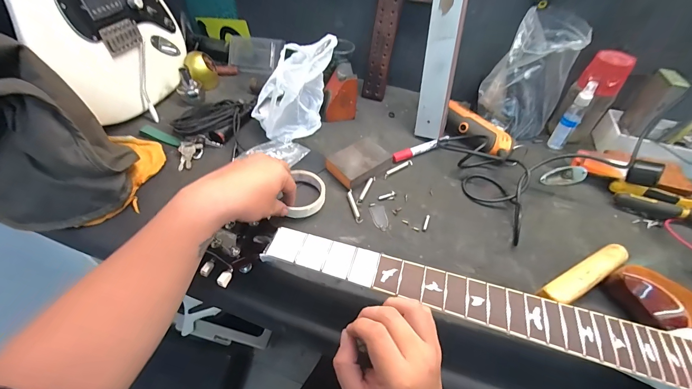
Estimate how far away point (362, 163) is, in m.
0.54
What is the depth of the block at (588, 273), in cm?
42.1
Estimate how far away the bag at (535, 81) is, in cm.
59.3
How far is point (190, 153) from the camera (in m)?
0.56
